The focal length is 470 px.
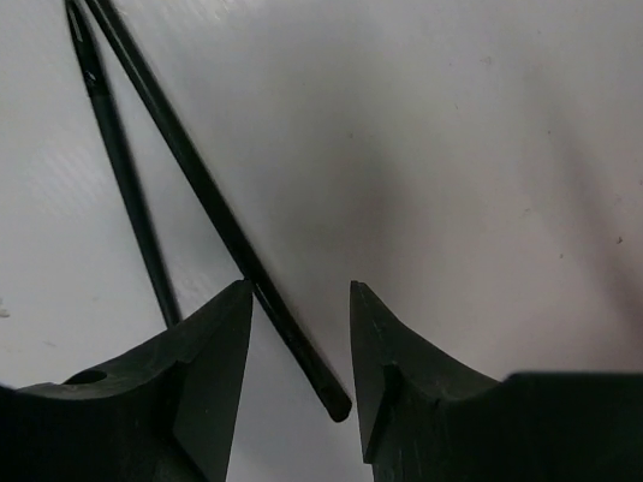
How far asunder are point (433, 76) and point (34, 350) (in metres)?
0.16

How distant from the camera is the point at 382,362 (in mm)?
84

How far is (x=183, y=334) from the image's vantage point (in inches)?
3.87

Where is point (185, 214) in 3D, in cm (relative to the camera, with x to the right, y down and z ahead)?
(-4.4, -0.9, 15.1)

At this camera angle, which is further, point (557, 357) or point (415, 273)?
point (557, 357)

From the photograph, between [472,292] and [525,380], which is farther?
[472,292]

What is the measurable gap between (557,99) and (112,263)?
155 mm

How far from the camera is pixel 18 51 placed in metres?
0.13

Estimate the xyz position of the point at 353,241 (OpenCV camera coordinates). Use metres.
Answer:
(0.011, 0.000, 0.163)

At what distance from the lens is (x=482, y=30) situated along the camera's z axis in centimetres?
14.0

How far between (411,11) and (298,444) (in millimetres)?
168

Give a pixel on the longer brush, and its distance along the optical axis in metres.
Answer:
(201,180), 0.145 metres

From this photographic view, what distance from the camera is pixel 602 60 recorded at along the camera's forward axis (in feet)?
0.49

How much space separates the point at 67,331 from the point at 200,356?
0.10 m

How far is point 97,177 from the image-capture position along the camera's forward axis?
143mm

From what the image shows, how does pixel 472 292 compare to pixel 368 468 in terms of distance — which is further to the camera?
pixel 472 292

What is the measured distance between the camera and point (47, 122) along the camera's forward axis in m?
0.14

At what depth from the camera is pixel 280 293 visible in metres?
0.17

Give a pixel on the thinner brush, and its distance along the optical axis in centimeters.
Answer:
(120, 180), 14.2 centimeters
